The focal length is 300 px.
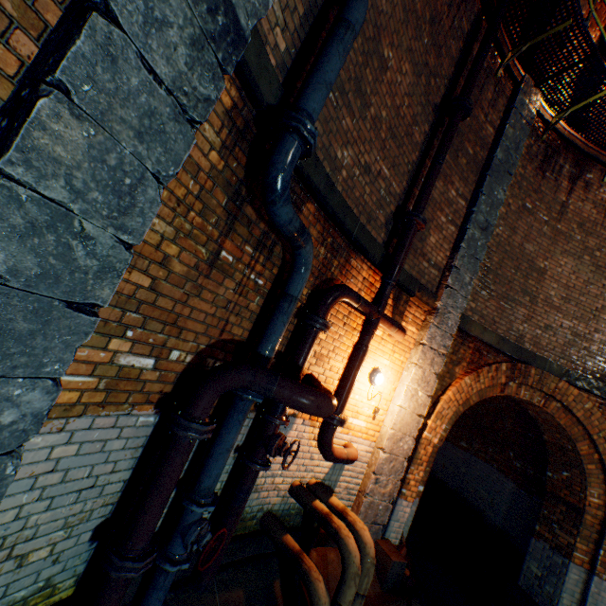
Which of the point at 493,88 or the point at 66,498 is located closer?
the point at 66,498

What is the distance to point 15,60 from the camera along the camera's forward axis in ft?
3.82

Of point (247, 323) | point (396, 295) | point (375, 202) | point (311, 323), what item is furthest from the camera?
point (396, 295)

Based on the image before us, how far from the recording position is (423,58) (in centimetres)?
439

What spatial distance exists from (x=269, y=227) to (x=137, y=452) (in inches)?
87.9

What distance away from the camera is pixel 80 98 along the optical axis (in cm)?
123

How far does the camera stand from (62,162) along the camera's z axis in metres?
1.25

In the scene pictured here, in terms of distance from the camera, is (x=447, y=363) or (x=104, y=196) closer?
(x=104, y=196)

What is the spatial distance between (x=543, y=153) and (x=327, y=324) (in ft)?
22.6

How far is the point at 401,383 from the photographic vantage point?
5254 mm

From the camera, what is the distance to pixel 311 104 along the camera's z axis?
224 cm

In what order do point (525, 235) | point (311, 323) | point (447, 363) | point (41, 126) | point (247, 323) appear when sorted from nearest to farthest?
1. point (41, 126)
2. point (247, 323)
3. point (311, 323)
4. point (447, 363)
5. point (525, 235)

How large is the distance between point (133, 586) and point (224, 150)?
3778mm

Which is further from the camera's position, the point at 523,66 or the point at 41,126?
the point at 523,66

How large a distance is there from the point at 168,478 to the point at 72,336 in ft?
4.39

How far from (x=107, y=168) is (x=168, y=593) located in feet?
12.3

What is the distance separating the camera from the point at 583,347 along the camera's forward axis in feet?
21.1

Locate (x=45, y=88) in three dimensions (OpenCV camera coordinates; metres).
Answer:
(-0.98, -0.81, 1.15)

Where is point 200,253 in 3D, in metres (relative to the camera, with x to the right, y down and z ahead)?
(-0.80, -0.39, 2.36)

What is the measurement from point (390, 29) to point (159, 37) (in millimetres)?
3487

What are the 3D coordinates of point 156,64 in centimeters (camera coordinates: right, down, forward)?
(-70, -114, 145)

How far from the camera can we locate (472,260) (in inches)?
223

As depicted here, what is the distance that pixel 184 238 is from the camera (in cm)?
220
